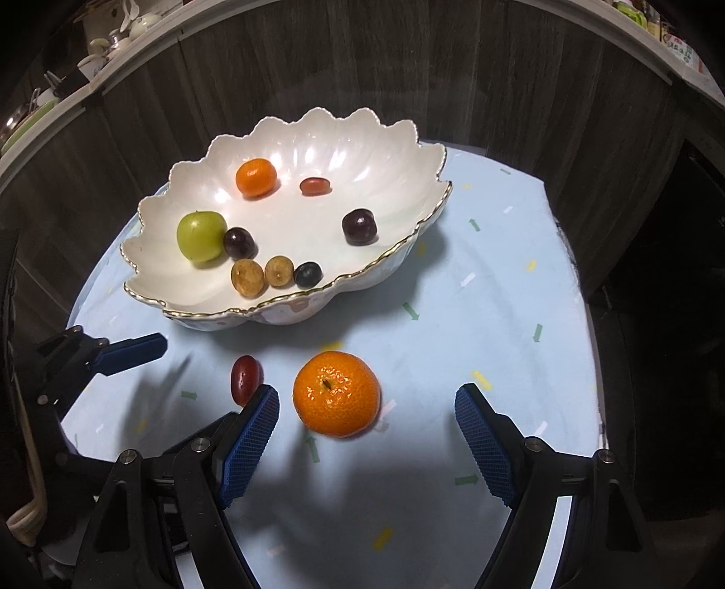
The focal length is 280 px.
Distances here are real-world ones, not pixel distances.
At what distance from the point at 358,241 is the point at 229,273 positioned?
0.113 m

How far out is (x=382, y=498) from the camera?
0.420 feet

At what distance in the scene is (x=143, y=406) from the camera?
15.9cm

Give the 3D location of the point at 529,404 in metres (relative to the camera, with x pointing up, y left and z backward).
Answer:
(-0.056, -0.100, -0.144)

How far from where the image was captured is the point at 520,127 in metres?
0.354

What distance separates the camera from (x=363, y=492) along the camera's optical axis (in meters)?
0.131

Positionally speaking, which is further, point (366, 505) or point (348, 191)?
point (348, 191)

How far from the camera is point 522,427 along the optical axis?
138 millimetres

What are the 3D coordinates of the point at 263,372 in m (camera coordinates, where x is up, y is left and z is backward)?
(-0.040, 0.068, -0.174)

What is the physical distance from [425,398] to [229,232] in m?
0.196

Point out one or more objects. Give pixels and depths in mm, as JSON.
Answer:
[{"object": "white scalloped bowl", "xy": [150, 263], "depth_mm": 182}, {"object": "dark red fruit", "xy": [244, 378], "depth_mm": 159}, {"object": "round table", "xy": [520, 281], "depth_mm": 193}, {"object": "mandarin", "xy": [336, 393], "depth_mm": 130}]

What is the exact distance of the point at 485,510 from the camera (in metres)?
0.116

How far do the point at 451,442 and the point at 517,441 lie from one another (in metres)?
0.075

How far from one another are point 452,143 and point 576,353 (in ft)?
1.416

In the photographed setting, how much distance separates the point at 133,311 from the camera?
8.12 inches

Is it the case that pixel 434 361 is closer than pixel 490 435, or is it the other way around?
pixel 490 435

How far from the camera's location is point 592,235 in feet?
1.584

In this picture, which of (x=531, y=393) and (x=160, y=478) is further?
(x=531, y=393)
